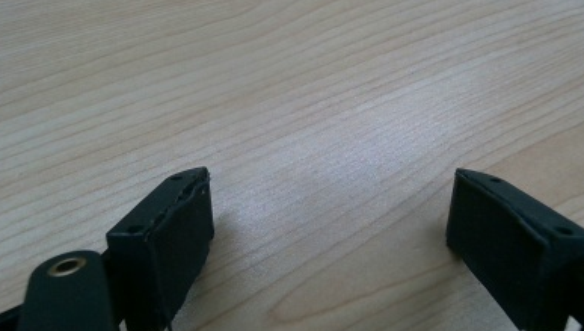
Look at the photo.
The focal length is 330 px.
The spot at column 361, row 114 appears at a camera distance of 12.5 centimetres.
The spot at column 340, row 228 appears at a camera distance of 10.2 centimetres.
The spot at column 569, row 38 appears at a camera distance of 14.5 centimetres.
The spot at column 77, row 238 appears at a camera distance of 10.3 centimetres.
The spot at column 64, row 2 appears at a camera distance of 16.2 centimetres.
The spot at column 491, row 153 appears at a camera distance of 11.6 centimetres.
